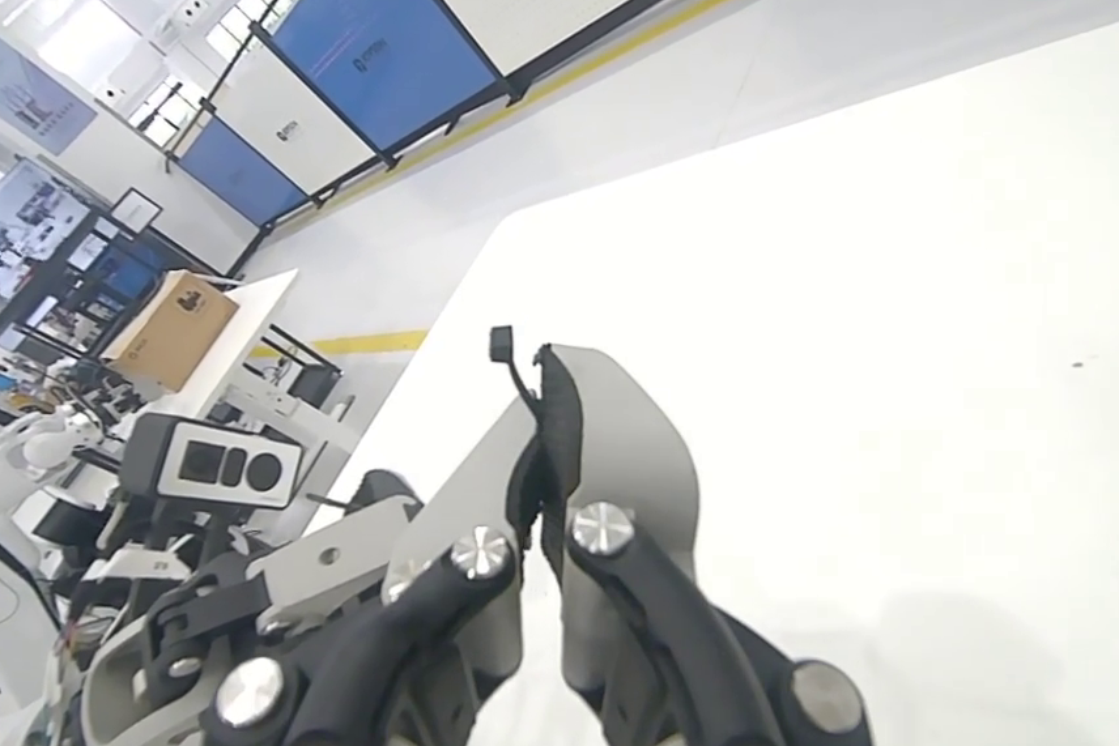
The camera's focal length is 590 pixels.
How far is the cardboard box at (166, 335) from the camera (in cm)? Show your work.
True span ≈ 30.1 cm
Endpoints: (136, 379), (204, 281)
Span in pixels = √((204 − 136)² + (379 − 281)²) = 119 px
Distance from the camera = focal length × true span / span in pixels = 590 × 30.1 / 119 = 149.2 cm
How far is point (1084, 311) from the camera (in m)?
0.253
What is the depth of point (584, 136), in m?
2.357
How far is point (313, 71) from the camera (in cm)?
346.9
